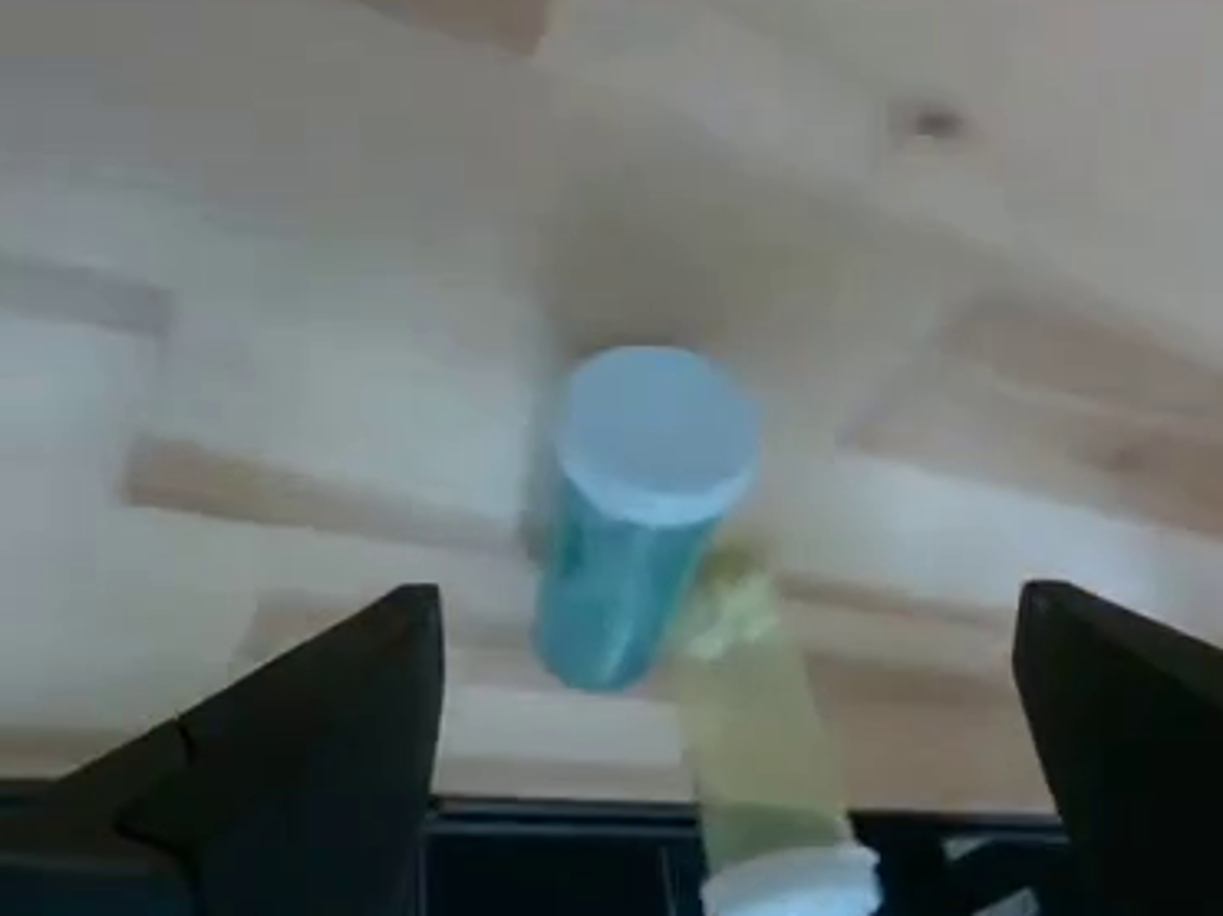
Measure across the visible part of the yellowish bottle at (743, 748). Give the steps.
Actual span ≈ 2.3 cm
Opposite edges: (689, 756), (826, 737)
Span in pixels = √((826 − 689)² + (756 − 737)²) = 138 px
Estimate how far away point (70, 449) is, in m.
0.145
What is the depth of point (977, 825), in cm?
35.4
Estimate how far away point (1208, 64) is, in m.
0.128
